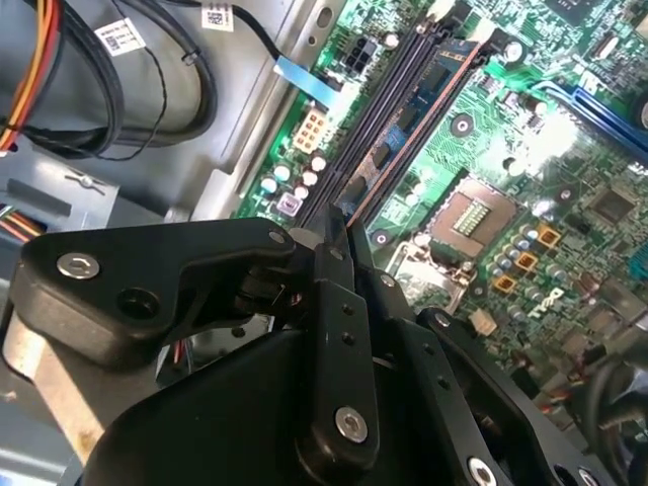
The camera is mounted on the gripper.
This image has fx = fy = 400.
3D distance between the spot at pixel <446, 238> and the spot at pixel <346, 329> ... 16 cm
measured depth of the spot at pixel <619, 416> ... 20 cm
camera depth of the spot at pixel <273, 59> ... 18 cm
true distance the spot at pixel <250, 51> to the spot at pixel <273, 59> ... 2 cm
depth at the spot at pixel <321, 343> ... 8 cm
